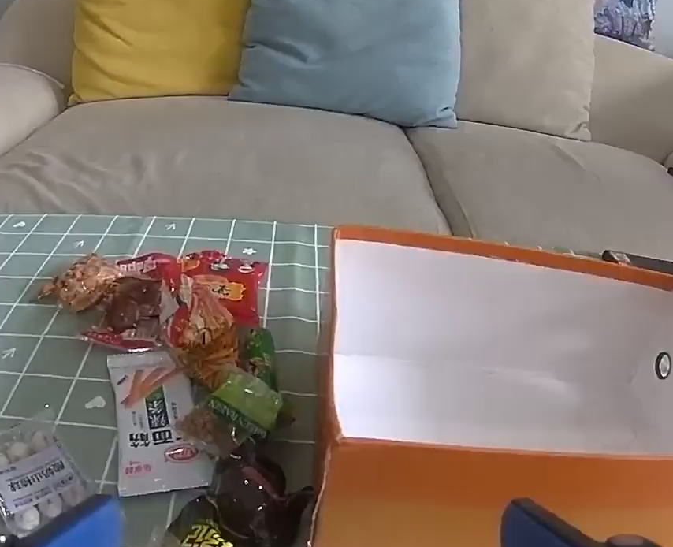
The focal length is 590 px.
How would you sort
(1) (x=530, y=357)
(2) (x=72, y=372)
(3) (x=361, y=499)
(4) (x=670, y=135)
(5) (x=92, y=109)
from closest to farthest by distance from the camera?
(3) (x=361, y=499) < (2) (x=72, y=372) < (1) (x=530, y=357) < (5) (x=92, y=109) < (4) (x=670, y=135)

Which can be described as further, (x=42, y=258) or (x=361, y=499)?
(x=42, y=258)

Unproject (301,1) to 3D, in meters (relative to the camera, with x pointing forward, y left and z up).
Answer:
(1.074, 0.063, 0.539)

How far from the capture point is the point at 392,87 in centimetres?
109.5

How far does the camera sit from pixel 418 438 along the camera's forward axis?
1.305ft

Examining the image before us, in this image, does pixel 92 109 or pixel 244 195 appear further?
pixel 92 109

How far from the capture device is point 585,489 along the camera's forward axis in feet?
0.82

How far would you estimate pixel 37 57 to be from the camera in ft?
3.91

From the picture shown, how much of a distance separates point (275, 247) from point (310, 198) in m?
0.15

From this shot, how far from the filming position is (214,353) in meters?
0.40

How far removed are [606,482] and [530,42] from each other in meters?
1.15

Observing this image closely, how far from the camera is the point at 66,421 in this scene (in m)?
0.37

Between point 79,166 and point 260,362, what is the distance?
0.53 m

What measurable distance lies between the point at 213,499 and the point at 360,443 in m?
0.12

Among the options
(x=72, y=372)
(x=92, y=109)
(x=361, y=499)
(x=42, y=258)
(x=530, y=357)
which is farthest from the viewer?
(x=92, y=109)

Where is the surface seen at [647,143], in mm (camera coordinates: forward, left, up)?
(1353, -796, 358)

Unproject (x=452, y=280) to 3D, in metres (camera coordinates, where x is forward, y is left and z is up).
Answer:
(0.447, -0.089, -0.005)

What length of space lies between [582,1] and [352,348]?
3.892ft

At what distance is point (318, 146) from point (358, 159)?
0.07m

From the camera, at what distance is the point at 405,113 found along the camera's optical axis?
1.11m

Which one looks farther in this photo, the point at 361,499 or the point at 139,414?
the point at 139,414

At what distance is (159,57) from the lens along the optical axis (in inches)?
44.35

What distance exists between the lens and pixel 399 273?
0.44 metres
